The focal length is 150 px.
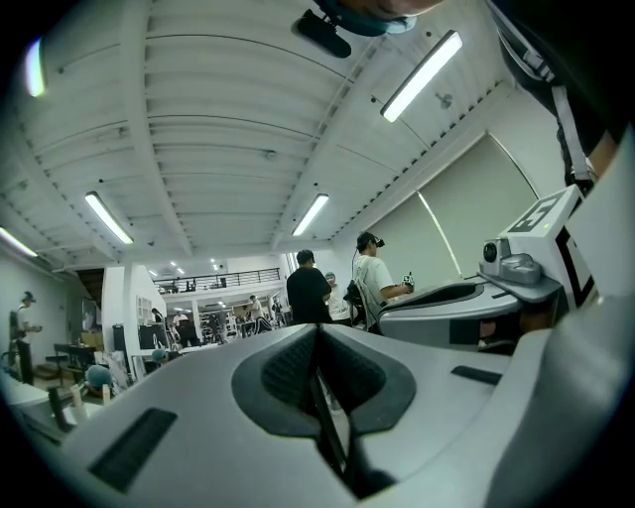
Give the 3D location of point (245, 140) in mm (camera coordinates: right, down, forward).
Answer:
(-789, -1249, 1339)

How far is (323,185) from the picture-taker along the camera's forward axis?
2446 millimetres

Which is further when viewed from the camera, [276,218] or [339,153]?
[276,218]

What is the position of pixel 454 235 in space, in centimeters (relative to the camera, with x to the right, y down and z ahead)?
(264.5, -33.1, 226.7)

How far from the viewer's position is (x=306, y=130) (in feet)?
4.741

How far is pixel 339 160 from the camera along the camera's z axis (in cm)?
200.7

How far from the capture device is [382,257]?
11.907 ft

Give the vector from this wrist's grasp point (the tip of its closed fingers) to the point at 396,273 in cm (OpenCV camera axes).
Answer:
(192.5, 44.5, 326.7)

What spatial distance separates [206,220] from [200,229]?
0.338 metres

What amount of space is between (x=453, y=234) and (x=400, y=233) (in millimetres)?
1148

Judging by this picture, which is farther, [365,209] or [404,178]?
[365,209]

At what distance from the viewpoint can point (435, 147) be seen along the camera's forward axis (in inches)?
76.84

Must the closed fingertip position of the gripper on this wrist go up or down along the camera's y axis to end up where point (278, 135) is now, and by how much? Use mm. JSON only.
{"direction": "up", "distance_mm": 1383}

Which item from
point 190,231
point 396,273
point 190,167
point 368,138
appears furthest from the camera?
point 396,273

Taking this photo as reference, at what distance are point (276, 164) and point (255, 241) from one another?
227.2cm

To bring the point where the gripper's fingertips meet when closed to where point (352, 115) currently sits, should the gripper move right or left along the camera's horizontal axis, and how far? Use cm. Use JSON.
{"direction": "right", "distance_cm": 41.0}

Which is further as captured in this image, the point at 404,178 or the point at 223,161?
the point at 404,178

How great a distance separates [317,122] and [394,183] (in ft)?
7.127

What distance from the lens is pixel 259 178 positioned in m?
1.918

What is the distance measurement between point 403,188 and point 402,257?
155.2cm

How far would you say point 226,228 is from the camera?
9.025 ft

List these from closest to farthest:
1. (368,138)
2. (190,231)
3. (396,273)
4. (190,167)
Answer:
(190,167), (368,138), (190,231), (396,273)

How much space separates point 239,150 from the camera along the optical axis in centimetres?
142.5

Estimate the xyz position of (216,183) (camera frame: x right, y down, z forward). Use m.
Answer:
(-1.369, -0.959, 1.723)

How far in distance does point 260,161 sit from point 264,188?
1.610 ft

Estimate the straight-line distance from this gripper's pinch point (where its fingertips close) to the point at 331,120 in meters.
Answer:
2.013

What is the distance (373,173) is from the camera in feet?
8.022
